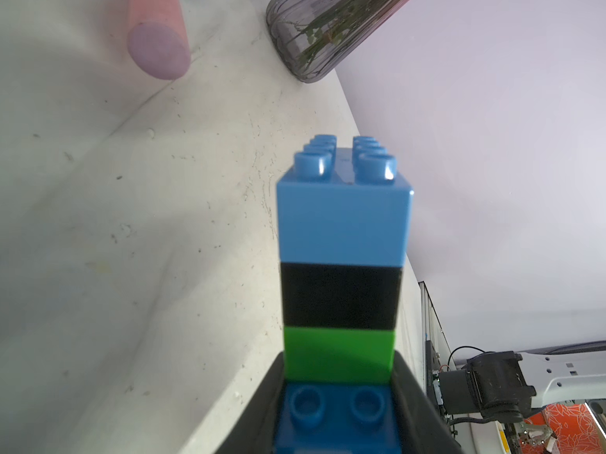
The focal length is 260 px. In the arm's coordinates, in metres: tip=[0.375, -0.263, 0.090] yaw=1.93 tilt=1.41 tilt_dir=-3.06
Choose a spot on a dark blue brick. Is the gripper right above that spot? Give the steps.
Dark blue brick: at (336, 415)
Going straight down, the gripper lands at: (205, 393)
Error right in the picture ≈ -0.015 m (as if seen from straight overhead; perspective puts the point's pixel right of the landing spot)
Error up in the picture ≈ -0.017 m
Picture right, in the arm's axes = (cos(yaw), sin(yaw)) = (cos(1.93), sin(1.93)) = (-0.352, 0.936)
Picture up, in the arm's axes = (-sin(yaw), cos(yaw)) = (-0.936, -0.352)
Move = error right * picture right + error up * picture up = -0.015 * (-0.352, 0.936) + (-0.017) * (-0.936, -0.352) = (0.021, -0.008) m
Target = tip + move = (0.375, -0.263) + (0.021, -0.008) = (0.396, -0.271) m
Length of the move = sqrt(0.021^2 + (-0.008)^2) = 0.022 m
Lined up (within 0.02 m)? 0.022 >= 0.02, so no
